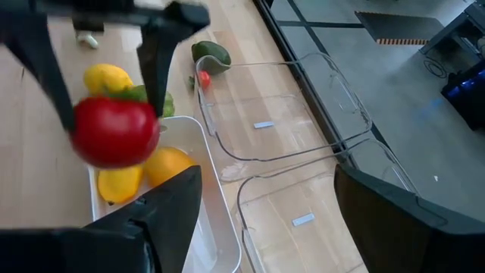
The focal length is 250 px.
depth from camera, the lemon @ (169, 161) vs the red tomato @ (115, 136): farther
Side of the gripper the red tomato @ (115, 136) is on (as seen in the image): left
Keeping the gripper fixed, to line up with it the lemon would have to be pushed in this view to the right.
